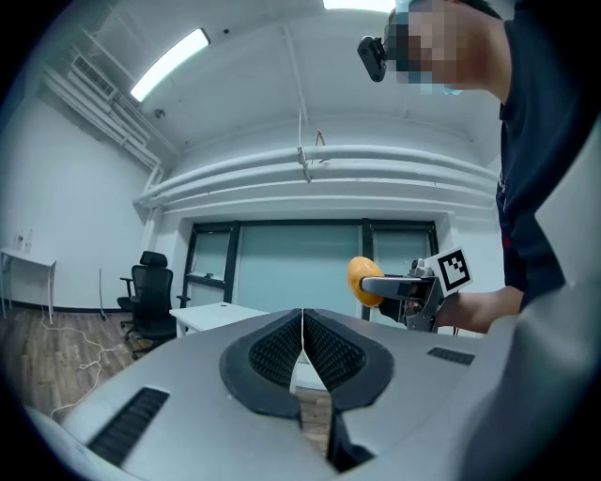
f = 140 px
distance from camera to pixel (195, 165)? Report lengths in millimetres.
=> 1984 mm
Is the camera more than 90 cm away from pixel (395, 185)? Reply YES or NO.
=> YES
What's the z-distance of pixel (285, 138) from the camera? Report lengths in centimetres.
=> 170.4 cm
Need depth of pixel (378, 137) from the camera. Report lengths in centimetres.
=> 148.0 cm
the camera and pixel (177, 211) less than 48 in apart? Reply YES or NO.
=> NO
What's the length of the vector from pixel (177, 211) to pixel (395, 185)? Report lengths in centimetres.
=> 318.8 cm
